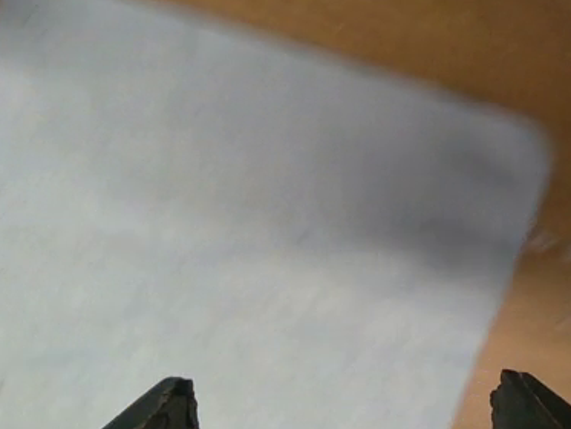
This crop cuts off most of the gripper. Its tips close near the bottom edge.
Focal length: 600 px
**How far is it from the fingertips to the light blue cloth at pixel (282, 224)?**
Something like 0.06 m.

